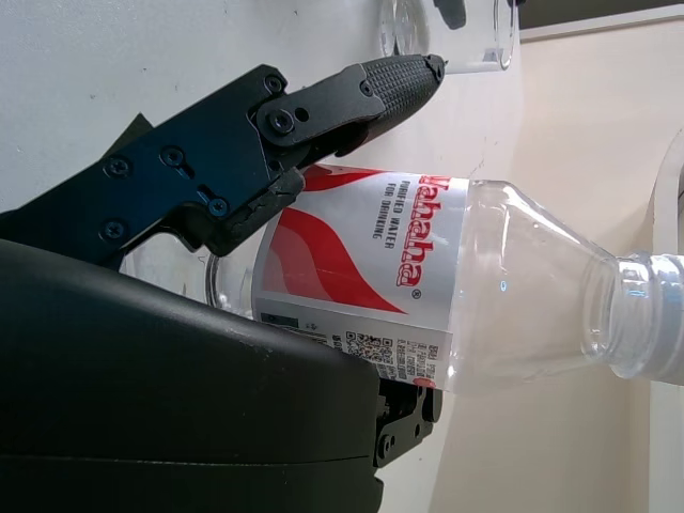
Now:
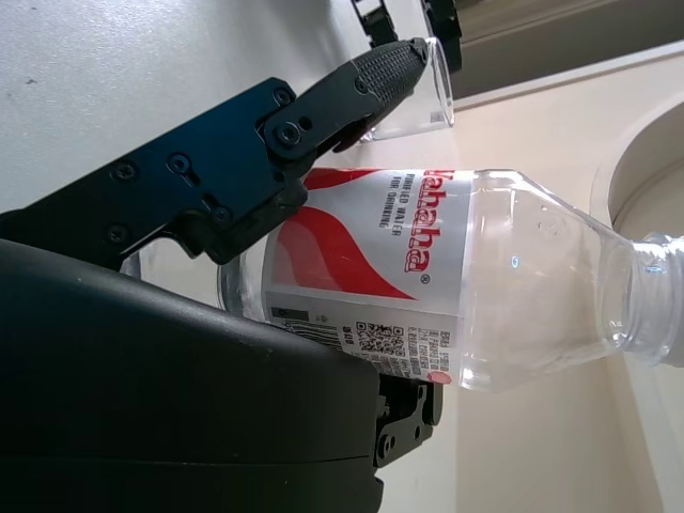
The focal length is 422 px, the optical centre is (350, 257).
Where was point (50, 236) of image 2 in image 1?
on the gripper
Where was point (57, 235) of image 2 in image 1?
on the gripper
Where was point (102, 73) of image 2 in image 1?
out of view
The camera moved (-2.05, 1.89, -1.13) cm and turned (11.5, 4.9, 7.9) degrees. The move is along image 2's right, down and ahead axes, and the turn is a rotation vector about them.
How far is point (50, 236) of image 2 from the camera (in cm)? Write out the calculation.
Same point in image 1: it moves with the camera, so can't triangulate
Depth by eye ≈ 6.6 cm
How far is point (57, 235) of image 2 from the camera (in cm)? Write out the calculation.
Same point in image 1: it moves with the camera, so can't triangulate
Depth by eye ≈ 6.7 cm
